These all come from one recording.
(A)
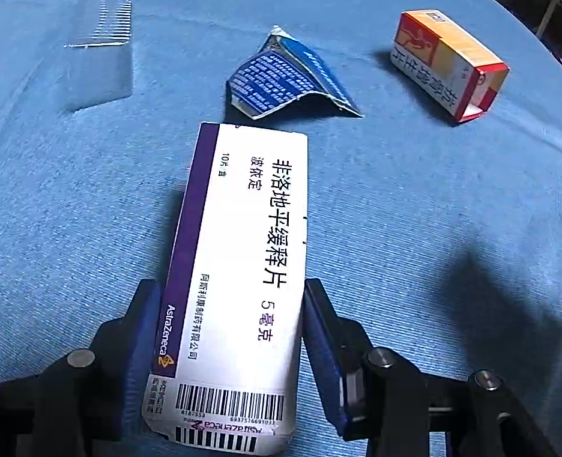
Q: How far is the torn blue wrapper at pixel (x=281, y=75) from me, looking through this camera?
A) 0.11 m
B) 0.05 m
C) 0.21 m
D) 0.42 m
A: C)
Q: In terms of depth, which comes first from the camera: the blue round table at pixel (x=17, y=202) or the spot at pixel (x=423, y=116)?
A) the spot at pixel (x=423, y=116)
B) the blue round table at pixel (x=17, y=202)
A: B)
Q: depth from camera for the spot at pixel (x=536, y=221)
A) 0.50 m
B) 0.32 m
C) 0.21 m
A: C)
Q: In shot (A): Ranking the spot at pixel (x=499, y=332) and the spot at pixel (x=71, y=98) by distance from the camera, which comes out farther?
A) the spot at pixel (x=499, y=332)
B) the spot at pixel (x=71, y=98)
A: B)
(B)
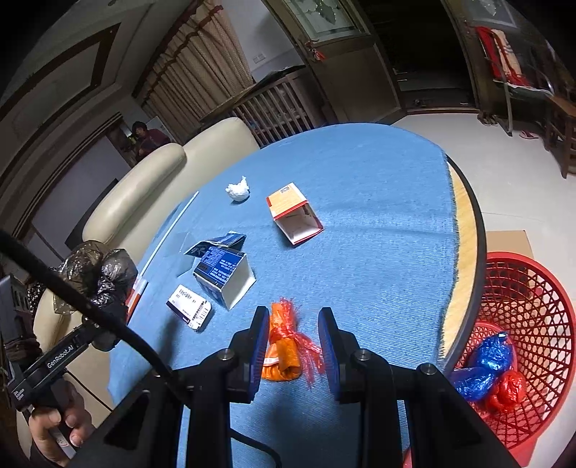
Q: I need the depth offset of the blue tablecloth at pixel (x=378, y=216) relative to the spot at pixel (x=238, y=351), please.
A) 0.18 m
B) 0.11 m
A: A)
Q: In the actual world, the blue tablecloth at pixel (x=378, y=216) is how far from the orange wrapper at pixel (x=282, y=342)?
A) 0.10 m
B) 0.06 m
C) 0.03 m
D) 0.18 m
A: D)
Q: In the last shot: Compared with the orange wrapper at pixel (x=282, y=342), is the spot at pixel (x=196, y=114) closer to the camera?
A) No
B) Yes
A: A)
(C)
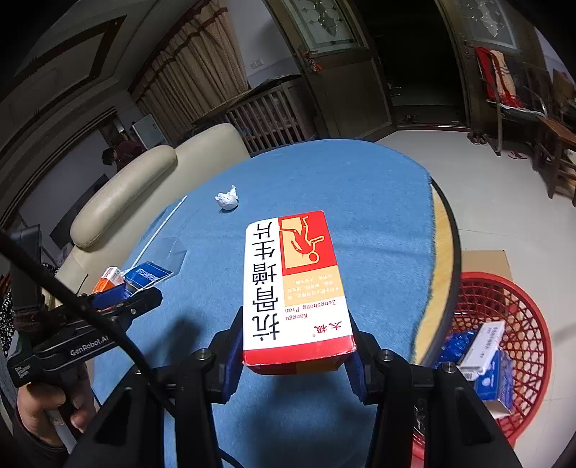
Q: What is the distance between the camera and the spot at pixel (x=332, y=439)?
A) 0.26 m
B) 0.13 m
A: B)
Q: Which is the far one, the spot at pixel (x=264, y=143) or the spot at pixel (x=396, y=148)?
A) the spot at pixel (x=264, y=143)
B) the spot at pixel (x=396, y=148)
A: A)
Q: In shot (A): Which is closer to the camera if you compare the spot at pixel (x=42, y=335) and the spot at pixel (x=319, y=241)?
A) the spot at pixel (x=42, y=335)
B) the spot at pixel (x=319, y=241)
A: A)
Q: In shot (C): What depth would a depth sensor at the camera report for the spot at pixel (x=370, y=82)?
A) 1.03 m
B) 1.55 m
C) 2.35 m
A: B)
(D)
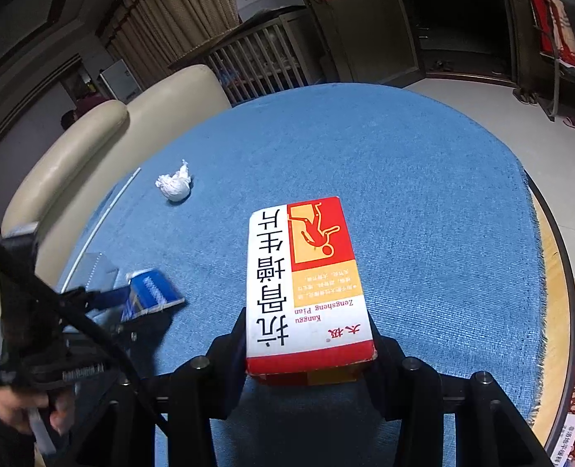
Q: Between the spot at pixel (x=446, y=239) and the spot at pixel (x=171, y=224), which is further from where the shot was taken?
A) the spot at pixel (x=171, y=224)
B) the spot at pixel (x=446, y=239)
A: A)
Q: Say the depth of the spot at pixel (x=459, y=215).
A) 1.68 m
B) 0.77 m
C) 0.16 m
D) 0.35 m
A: C)
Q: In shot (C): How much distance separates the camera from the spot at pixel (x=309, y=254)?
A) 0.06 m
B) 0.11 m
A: B)
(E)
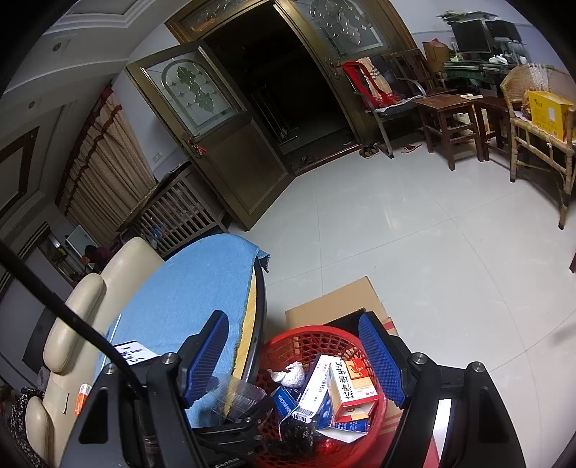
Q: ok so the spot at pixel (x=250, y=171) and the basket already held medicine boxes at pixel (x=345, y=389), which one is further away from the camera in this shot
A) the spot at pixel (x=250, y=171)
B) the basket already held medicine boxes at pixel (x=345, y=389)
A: A)
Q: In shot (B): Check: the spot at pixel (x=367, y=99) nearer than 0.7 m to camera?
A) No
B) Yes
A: A)
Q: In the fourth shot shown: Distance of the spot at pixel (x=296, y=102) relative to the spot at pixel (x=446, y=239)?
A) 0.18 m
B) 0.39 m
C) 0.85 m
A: B)
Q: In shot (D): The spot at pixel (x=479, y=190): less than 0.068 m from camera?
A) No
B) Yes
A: A)
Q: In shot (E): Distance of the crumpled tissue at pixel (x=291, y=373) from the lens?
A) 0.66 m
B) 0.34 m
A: B)
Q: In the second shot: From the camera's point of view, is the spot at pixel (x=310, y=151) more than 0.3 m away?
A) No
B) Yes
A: B)
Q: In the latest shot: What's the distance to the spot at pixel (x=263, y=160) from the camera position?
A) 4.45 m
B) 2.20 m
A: B)
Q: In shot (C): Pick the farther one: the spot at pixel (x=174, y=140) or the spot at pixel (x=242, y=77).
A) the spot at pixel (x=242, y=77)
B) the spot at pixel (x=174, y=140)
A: B)
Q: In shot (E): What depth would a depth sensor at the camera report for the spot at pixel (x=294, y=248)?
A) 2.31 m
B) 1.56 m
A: B)
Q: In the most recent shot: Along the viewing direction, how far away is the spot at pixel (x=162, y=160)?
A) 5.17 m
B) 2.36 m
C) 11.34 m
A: B)
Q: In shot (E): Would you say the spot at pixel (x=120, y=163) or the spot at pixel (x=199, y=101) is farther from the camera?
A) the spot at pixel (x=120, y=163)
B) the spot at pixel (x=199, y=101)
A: A)
